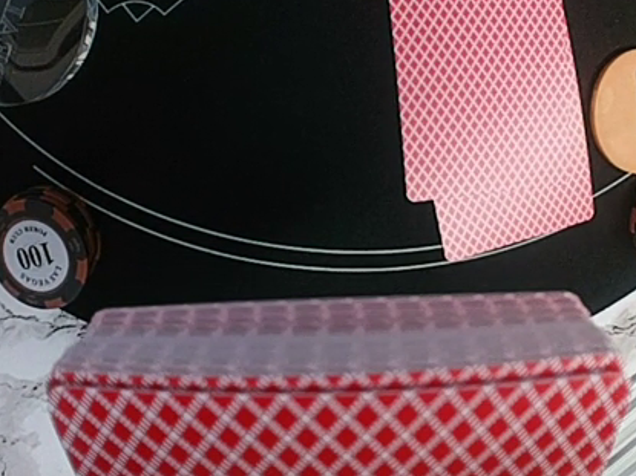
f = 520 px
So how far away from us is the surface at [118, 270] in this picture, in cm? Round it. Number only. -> 18
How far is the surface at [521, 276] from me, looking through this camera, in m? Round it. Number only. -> 0.19
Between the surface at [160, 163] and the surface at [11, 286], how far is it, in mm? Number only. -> 70
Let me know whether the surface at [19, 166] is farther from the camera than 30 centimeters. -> No.
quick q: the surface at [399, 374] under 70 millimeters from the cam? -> Yes.
